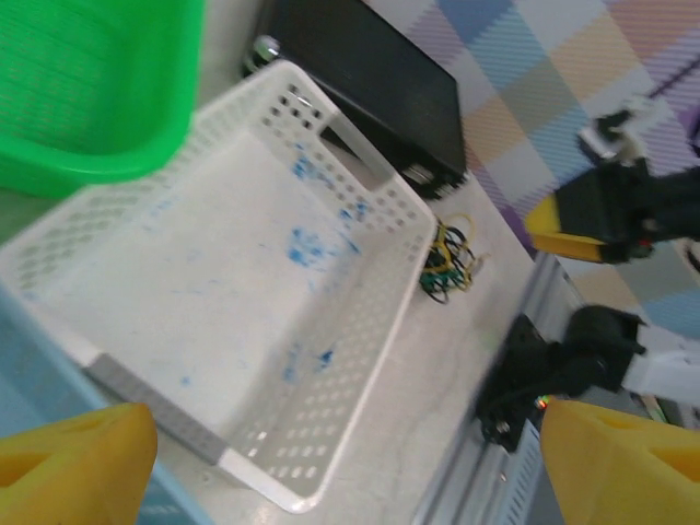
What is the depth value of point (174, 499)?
200 millimeters
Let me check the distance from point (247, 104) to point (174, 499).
299 millimeters
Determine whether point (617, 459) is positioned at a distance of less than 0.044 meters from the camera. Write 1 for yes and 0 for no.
0
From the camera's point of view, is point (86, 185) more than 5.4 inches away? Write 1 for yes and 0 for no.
1
